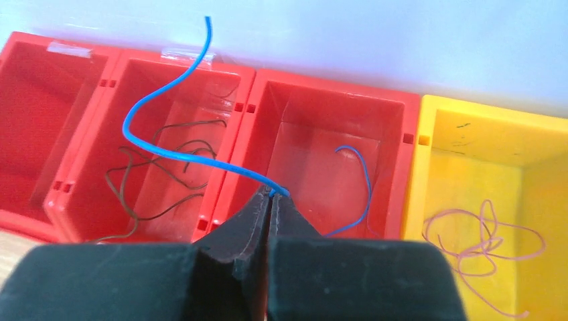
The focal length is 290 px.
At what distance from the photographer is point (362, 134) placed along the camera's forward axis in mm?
270

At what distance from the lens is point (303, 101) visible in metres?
0.24

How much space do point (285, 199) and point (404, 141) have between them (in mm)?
120

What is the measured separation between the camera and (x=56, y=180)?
216 mm

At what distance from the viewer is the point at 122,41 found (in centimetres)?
25.1

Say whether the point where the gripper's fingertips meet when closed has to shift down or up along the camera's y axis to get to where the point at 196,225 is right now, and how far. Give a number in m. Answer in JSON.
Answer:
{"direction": "down", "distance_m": 0.027}

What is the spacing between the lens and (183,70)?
9.29 inches

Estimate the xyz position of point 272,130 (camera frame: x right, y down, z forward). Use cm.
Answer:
(-0.8, -2.6, 26.3)

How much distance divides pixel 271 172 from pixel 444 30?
0.584ft

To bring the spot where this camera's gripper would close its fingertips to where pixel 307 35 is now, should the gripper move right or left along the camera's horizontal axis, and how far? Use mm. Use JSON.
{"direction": "right", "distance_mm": 23}

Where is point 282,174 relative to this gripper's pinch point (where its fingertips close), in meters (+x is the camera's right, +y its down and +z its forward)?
(0.008, -0.003, 0.127)

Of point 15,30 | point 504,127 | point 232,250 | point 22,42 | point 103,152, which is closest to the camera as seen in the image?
point 232,250

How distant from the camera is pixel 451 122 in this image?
0.681 feet

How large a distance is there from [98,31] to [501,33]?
0.29 metres

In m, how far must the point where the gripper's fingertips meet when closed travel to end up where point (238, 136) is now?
0.07

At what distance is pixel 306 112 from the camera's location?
0.836 feet

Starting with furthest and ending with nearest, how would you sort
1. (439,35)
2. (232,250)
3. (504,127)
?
1. (504,127)
2. (439,35)
3. (232,250)

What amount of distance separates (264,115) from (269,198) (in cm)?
12.1

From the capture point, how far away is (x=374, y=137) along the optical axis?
26.9 cm

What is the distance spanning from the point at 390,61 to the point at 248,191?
0.446 feet

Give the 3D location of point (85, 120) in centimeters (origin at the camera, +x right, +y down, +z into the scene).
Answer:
(-15.7, -3.1, 22.8)

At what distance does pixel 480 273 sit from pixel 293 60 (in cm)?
22.8

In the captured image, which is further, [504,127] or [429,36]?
[504,127]

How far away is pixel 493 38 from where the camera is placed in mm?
151

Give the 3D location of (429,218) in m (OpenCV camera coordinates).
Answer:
(0.129, 0.052, 0.248)

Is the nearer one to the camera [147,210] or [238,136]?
[238,136]
